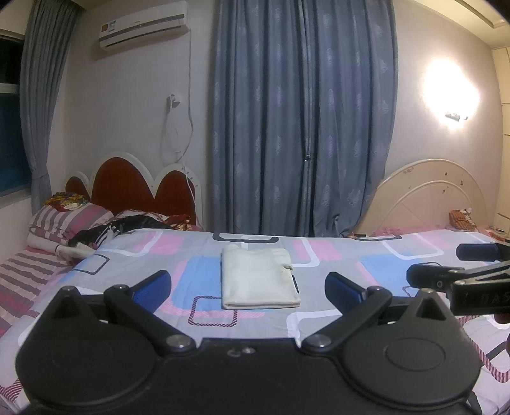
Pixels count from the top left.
Along the viewing direction, how far away is the small cream-white garment at [257, 278]?
Maybe 0.595 meters.
Along the viewing direction, how far away is the patterned bedsheet at [190, 255]?
Maybe 0.777 meters.
Find the true width of the small cream-white garment at [257, 278].
Around 0.187 meters across.
